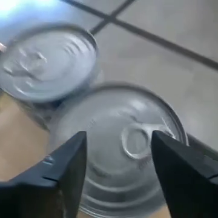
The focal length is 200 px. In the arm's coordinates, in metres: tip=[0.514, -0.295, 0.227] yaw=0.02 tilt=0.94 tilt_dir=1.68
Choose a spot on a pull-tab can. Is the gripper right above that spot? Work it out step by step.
Pull-tab can: at (123, 151)
Going straight down, the gripper lands at: (125, 146)
Gap right in the picture ≈ -0.001 m
Gap up in the picture ≈ -0.002 m
Picture right, in the arm's axes = (cos(yaw), sin(yaw)) = (cos(0.02), sin(0.02)) = (1.000, 0.020)
Picture up, in the arm's axes = (-sin(yaw), cos(yaw)) = (-0.020, 1.000)
Move = gap right * picture right + gap up * picture up = -0.001 * (1.000, 0.020) + (-0.002) * (-0.020, 1.000) = (-0.001, -0.002) m
New position = tip + move = (0.514, -0.295) + (-0.001, -0.002) = (0.513, -0.297) m
Length of the move = sqrt((-0.001)^2 + (-0.002)^2) = 0.002 m
Lined up (within 0.02 m)? 0.002 < 0.02, so yes
